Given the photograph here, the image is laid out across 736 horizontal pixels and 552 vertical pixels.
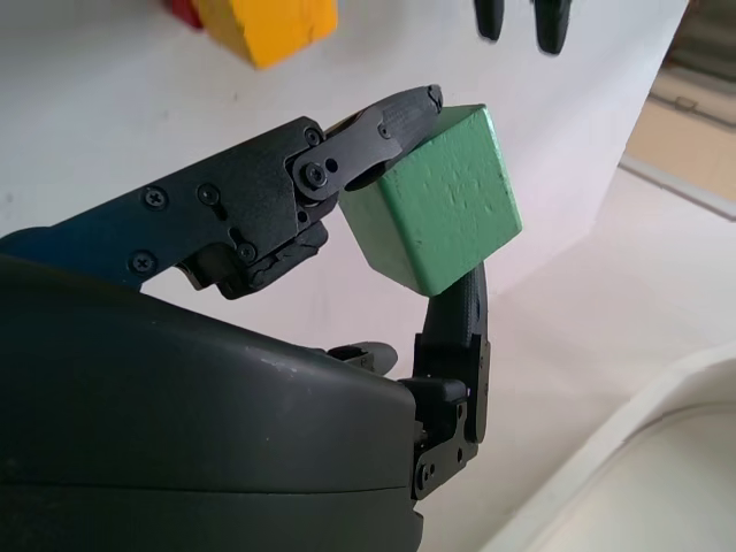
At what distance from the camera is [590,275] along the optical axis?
32.97 inches

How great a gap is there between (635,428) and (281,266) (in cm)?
71.0

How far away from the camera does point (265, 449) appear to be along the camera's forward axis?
64mm

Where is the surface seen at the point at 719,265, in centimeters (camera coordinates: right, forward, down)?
(67.4, 88.2, -2.4)

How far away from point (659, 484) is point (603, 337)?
0.23 metres

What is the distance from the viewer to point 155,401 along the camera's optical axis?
54mm

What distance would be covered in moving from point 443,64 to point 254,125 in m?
0.18

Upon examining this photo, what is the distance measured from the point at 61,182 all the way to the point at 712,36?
2.32 metres

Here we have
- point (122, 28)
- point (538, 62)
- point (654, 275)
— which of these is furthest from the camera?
point (654, 275)

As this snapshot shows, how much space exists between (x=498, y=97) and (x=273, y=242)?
0.45m

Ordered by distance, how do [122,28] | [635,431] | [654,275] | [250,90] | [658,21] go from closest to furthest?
[122,28] < [250,90] < [658,21] < [635,431] < [654,275]

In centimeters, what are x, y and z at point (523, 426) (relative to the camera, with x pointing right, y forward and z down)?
(21.3, 65.5, 21.7)

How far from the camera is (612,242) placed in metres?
0.90

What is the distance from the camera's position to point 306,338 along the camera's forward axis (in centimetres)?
51.8

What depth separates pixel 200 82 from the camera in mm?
284

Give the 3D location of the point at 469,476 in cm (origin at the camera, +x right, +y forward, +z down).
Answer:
(12.5, 60.9, 27.0)

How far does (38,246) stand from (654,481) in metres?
0.80

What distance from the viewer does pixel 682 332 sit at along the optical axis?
2.539ft

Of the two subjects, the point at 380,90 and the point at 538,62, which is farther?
the point at 538,62

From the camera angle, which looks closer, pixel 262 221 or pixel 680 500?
pixel 262 221

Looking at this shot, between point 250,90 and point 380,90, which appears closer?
point 250,90

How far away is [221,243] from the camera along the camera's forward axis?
8.0 cm

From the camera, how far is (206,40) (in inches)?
10.72
